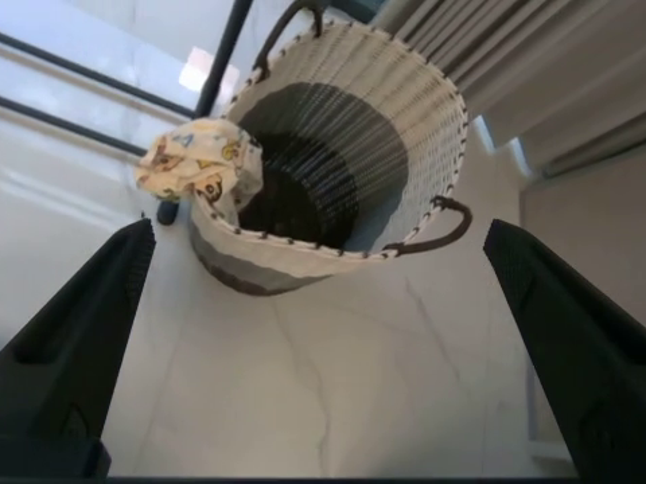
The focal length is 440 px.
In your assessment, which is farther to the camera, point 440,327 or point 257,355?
point 440,327

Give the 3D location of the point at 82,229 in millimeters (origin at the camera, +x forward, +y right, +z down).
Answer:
(828, -479, -25)

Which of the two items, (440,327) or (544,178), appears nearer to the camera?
(440,327)

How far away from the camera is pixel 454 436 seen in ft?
3.64

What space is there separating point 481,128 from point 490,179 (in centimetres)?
17.8

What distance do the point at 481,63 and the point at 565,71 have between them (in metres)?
0.26

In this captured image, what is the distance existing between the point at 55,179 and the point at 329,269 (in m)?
0.60

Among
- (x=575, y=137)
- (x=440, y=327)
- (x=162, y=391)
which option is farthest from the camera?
(x=575, y=137)

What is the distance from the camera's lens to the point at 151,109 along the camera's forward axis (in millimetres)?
966

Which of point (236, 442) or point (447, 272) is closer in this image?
point (236, 442)

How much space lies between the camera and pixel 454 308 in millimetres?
1227

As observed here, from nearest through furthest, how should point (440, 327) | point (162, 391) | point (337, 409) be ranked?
1. point (162, 391)
2. point (337, 409)
3. point (440, 327)

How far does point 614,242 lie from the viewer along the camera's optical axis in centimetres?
122.2

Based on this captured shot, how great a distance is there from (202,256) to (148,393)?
0.28 metres

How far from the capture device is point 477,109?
52.77 inches

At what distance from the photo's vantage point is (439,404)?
3.659ft

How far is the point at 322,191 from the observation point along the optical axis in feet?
3.40

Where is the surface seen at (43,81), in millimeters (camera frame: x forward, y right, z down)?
(868, -591, -341)

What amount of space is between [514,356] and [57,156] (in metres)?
1.27

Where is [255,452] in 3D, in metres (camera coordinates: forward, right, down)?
(0.874, -0.138, 0.430)

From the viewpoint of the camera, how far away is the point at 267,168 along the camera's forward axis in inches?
39.68

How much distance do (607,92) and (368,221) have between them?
0.89 meters

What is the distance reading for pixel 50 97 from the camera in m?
0.86
